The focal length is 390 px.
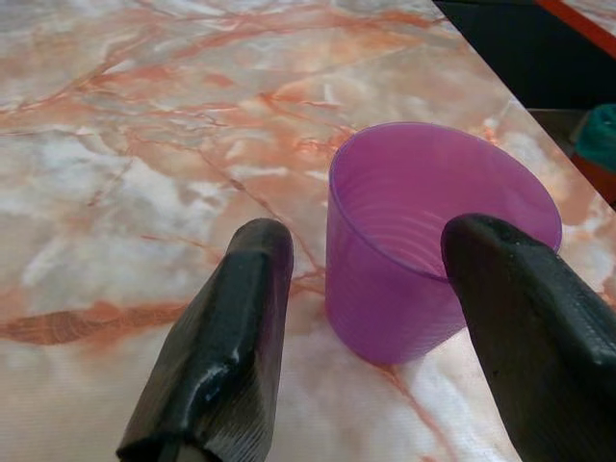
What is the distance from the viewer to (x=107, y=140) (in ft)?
0.792

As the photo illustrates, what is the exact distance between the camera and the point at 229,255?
0.249 feet

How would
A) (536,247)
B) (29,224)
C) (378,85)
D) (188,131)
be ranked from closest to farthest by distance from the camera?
(536,247), (29,224), (188,131), (378,85)

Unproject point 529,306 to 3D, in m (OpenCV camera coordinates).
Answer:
(0.037, 0.014, 0.065)

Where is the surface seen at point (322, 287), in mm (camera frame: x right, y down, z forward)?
(6, 30, 184)

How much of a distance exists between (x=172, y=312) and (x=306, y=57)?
0.865 feet

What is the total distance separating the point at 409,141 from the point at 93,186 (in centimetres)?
17.1

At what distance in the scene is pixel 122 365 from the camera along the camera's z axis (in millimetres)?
151

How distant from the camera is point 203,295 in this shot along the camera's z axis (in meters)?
0.068

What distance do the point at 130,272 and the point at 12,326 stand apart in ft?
0.157

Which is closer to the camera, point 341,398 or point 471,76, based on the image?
point 341,398

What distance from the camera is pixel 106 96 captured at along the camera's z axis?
0.271m

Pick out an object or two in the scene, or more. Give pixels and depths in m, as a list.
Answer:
- purple plastic cup (384, 290): 0.111 m

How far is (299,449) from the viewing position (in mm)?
137

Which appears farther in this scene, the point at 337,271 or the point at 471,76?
the point at 471,76

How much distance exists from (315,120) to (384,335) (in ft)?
0.600

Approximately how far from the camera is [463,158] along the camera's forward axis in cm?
14.2

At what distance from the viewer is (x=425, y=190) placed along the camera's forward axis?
0.507 ft
